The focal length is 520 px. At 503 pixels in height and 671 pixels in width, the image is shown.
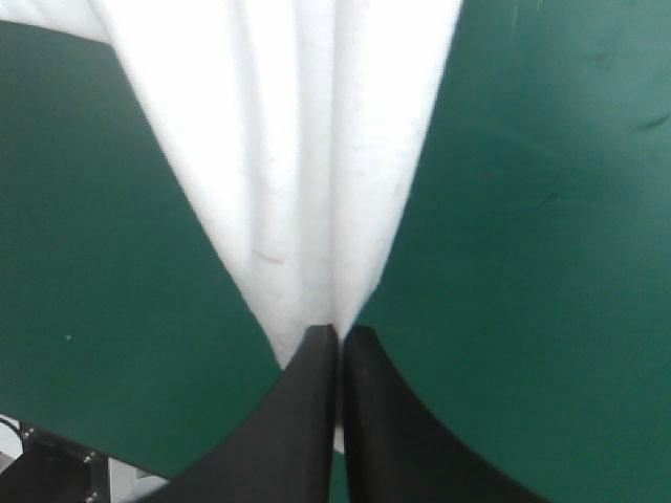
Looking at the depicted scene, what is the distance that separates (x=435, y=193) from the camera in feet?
0.522

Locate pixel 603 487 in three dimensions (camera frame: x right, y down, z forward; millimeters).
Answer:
(93, 90, 181)

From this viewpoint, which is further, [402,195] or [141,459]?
[141,459]

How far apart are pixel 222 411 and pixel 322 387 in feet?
0.491

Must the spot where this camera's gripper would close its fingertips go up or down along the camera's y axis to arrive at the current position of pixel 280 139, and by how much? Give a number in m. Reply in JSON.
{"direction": "up", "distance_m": 0.058}

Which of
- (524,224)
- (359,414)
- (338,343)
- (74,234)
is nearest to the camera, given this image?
(359,414)

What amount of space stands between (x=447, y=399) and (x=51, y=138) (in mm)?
173

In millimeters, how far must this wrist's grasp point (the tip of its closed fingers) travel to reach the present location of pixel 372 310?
60

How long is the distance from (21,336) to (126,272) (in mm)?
78

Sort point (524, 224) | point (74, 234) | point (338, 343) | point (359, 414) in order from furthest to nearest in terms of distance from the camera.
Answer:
point (74, 234) → point (524, 224) → point (338, 343) → point (359, 414)

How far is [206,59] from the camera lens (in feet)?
0.510

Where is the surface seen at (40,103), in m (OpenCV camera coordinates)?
(-0.106, -0.045, 0.188)

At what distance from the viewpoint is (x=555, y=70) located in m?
0.137

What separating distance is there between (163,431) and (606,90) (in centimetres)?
22.3

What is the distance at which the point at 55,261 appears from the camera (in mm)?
217

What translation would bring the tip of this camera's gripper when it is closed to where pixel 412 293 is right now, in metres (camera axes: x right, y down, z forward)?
(0.025, -0.010, 0.051)

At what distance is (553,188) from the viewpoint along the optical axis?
148mm

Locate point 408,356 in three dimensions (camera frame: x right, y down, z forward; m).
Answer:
(0.026, 0.046, 0.184)

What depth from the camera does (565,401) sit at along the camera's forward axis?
17.3 centimetres

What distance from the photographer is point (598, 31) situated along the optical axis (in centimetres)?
13.0

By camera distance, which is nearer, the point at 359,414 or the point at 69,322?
the point at 359,414

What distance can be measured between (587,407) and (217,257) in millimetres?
136

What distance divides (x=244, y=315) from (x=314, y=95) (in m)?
0.092

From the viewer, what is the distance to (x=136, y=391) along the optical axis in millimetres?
234

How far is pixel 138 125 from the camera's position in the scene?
0.180 m

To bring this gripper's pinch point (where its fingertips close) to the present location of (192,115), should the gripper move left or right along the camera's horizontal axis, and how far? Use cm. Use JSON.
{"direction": "left", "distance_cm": 4.6}

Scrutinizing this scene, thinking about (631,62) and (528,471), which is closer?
(631,62)
